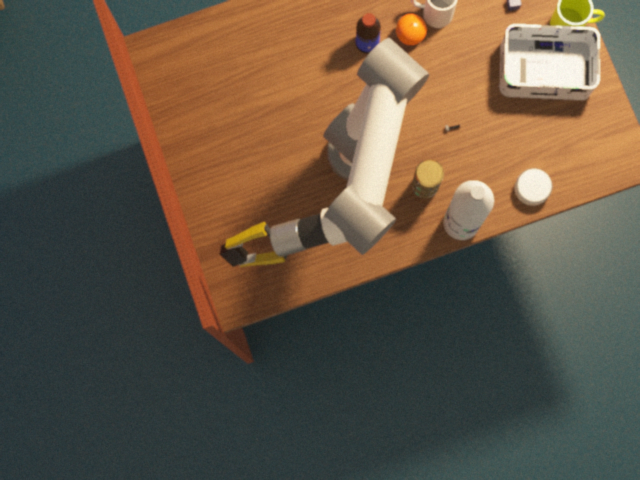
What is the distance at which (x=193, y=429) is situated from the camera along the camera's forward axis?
129.42 inches

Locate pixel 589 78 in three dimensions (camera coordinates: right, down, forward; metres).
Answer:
(0.660, -0.396, 2.593)

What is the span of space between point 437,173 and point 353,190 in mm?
323

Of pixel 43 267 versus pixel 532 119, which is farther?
pixel 43 267

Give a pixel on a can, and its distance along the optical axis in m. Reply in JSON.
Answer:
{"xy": [427, 178], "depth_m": 2.432}

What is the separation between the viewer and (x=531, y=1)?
2.636m

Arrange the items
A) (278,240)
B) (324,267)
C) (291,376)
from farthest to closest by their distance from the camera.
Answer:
1. (291,376)
2. (324,267)
3. (278,240)

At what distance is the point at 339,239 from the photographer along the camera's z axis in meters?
2.211

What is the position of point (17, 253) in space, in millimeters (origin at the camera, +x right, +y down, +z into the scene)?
(-972, 43, 3402)

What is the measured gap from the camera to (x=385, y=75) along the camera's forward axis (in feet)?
7.192

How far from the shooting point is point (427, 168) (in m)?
2.437

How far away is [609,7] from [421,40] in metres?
1.202

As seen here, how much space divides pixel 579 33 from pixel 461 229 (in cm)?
58.2

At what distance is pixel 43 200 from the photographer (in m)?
3.432

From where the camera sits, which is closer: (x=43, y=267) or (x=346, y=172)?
(x=346, y=172)

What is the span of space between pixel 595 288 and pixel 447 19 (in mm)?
1167

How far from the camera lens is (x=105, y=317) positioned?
335.8 cm

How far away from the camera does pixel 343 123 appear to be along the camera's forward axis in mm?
2379

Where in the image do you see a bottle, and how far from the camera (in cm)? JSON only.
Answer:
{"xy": [367, 33], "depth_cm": 250.7}
